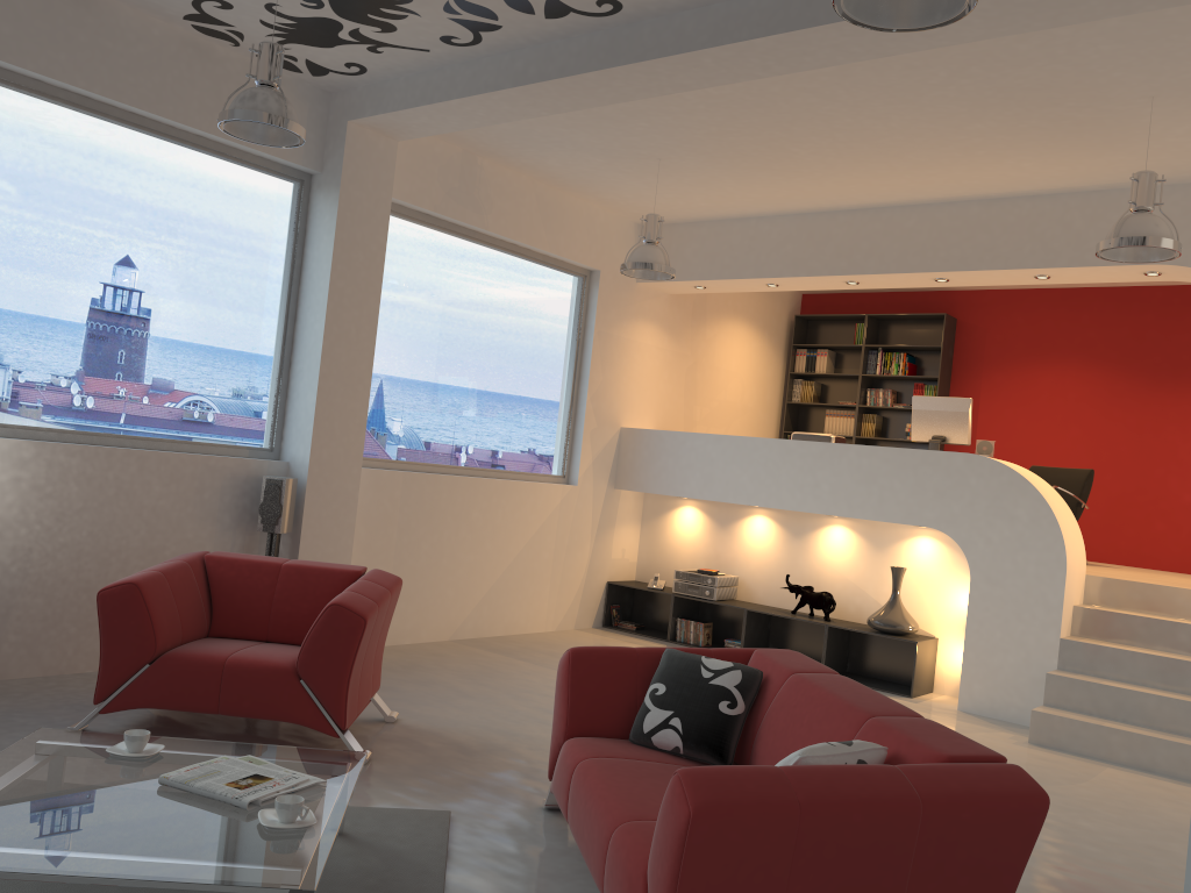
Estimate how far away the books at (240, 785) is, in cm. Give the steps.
Endpoints: (159, 777), (321, 780)
Actual size ≈ 49.2 cm
Size in pixels = √((321 - 159)² + (780 - 777)²) = 162 px
Focal length ≈ 1030 px
Distance = focal length × actual size / size in pixels = 1030 × 49.2 / 162 = 312.8 cm
